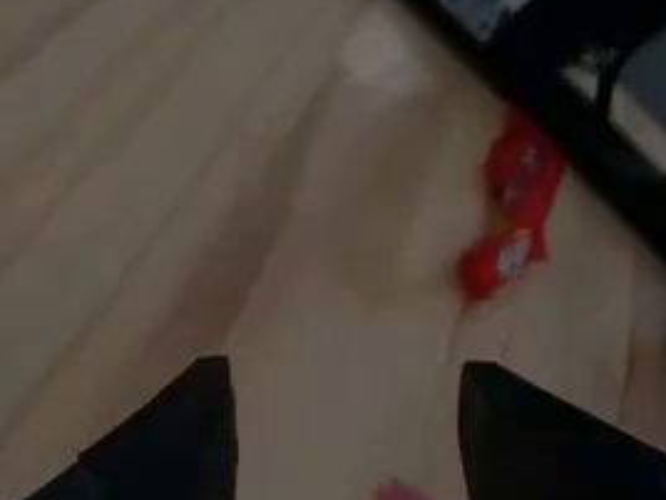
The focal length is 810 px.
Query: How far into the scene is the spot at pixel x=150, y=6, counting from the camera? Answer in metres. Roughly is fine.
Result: 0.42 m.
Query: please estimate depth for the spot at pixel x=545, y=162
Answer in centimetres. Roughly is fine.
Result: 60 cm.
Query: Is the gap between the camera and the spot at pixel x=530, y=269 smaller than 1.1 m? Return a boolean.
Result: True
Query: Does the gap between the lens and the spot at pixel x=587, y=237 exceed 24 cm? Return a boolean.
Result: True
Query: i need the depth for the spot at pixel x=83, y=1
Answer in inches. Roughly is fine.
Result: 15 in.
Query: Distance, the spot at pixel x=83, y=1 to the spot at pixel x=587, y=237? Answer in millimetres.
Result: 391 mm.
